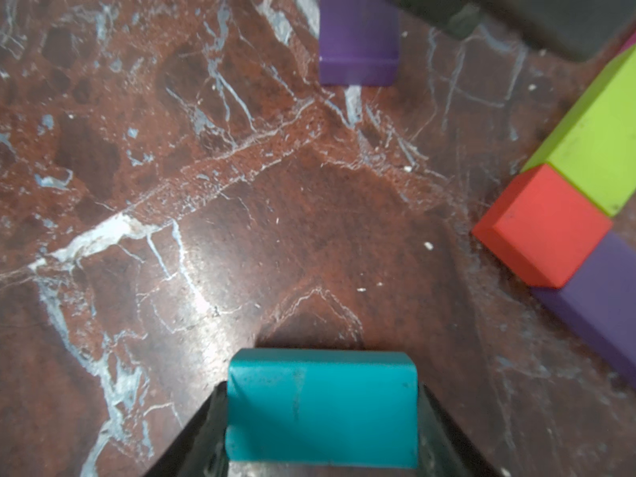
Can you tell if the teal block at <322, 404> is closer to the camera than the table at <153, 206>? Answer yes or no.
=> yes
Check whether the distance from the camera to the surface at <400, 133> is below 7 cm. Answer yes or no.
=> no
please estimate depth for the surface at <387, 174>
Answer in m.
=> 0.111 m, roughly.
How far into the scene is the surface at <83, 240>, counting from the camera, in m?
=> 0.112 m from the camera.
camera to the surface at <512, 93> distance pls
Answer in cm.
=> Depth: 11.2 cm.
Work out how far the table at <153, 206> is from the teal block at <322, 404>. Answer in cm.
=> I'd say 9.7 cm.
